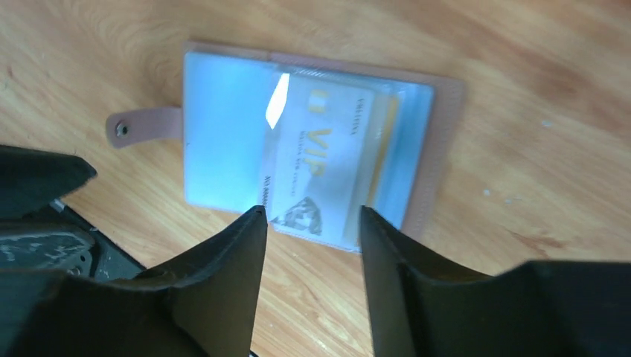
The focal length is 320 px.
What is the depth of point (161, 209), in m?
0.245
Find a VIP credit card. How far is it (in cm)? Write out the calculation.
Location: (314, 140)
Edges: (294, 234), (328, 81)
Span in the image = sqrt((328 - 294)**2 + (234 - 81)**2) = 157 px
Physical span ~ 9.2 cm
Distance = focal length * physical span / span in the image = 320 * 9.2 / 157 = 18.8 cm
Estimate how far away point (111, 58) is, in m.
0.218
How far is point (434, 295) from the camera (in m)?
0.053
